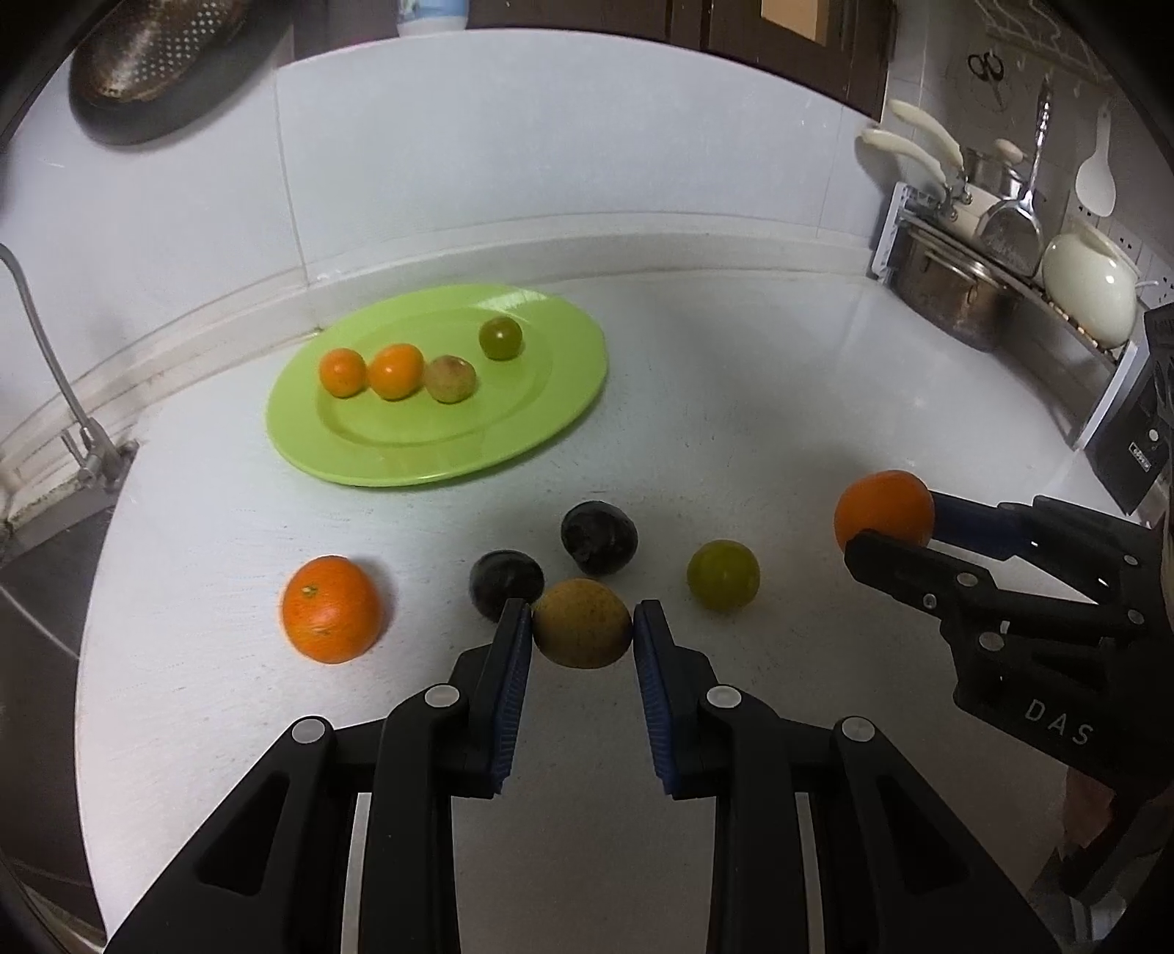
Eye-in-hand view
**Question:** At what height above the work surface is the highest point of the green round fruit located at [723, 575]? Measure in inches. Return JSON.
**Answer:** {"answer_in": 0.9}

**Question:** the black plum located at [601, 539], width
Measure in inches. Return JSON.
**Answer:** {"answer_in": 1.0}

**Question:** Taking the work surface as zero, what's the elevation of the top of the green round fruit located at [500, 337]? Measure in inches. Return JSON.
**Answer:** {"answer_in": 1.2}

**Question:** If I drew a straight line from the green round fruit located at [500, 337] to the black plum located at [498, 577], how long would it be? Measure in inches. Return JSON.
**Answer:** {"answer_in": 6.6}

